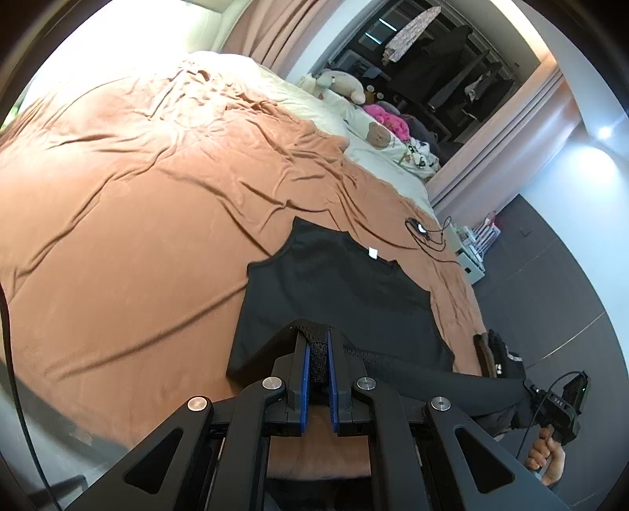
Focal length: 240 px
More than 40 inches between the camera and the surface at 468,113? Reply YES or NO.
YES
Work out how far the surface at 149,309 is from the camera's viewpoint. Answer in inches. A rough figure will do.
Looks like 9 inches.
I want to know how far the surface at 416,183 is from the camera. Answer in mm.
Roughly 1543 millimeters from the viewpoint.
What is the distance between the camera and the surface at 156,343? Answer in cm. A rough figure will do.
Approximately 21 centimeters.
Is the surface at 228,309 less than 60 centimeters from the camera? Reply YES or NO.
YES
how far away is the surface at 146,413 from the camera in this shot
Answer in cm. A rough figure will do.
Roughly 16 centimeters.
